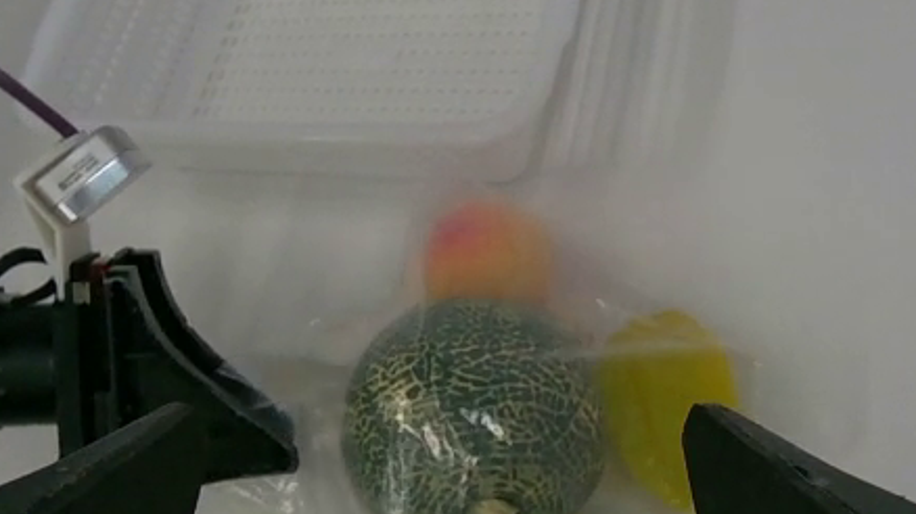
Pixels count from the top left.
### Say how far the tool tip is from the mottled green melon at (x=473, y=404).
approx. 18.1 centimeters

